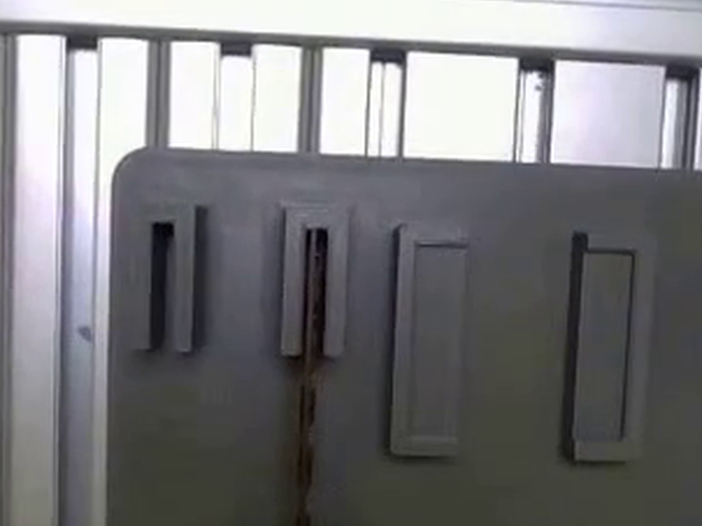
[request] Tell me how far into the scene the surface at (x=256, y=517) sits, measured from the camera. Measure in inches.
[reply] 9.2 inches.
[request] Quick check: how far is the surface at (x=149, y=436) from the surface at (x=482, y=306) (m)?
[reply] 0.092 metres.
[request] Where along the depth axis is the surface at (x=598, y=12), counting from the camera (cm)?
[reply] 25.0 centimetres.
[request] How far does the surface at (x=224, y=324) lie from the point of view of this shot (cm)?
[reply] 23.3 centimetres.
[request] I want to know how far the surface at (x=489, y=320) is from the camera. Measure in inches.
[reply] 9.4 inches.
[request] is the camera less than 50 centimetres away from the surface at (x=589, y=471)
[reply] Yep.
